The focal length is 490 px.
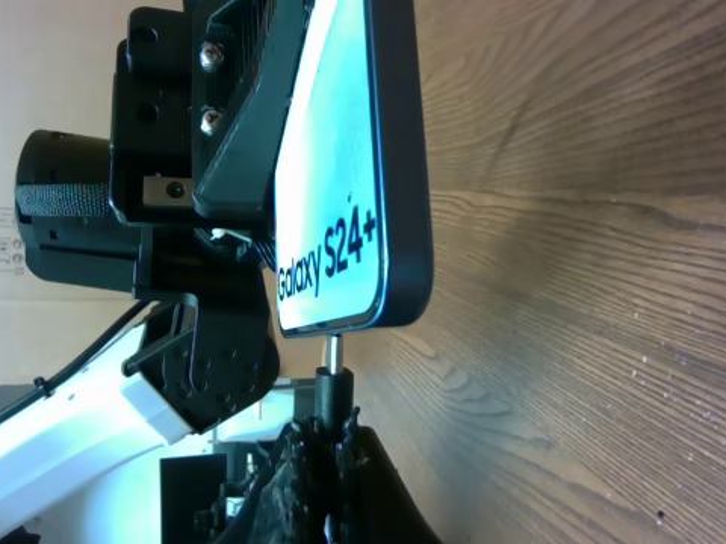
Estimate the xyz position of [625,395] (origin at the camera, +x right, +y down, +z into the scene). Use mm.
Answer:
(142, 67, 269)

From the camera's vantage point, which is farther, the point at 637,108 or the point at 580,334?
the point at 580,334

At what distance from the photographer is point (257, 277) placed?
25.5 cm

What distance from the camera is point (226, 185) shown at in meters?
0.14

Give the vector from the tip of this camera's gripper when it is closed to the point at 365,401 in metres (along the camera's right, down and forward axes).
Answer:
(0.006, 0.157, 0.635)

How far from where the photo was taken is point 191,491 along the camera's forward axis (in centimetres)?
296.9

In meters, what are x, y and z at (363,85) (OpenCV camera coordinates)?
(0.000, -0.027, 0.072)

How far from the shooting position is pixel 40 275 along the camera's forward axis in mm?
227

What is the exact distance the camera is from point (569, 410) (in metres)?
0.31

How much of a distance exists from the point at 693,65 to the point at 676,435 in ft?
0.58

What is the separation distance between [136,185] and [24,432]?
7.12 inches

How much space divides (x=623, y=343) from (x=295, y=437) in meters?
0.24

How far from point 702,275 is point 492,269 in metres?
0.18

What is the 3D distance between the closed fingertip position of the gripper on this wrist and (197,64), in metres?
0.12

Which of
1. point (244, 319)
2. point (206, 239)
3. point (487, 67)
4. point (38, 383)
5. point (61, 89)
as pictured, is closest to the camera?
point (206, 239)

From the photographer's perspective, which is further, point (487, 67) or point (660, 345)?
point (487, 67)

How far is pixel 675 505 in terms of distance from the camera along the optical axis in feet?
0.79

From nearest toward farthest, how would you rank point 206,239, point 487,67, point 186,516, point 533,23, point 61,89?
1. point 206,239
2. point 533,23
3. point 487,67
4. point 61,89
5. point 186,516

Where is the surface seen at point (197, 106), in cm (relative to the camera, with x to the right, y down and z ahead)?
(-4.8, -4.8, 14.0)

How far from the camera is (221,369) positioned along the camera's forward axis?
25.2 centimetres

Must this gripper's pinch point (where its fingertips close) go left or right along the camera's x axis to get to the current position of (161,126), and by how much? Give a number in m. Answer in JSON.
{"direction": "left", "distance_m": 0.062}

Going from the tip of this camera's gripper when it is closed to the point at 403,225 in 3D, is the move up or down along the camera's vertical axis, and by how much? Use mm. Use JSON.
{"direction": "up", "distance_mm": 41}

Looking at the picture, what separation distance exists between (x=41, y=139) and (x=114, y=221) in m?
0.05

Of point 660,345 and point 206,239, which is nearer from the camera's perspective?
point 206,239

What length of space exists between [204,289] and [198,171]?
0.370ft

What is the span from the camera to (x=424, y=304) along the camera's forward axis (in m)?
0.07

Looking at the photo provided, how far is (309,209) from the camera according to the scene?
0.10 meters
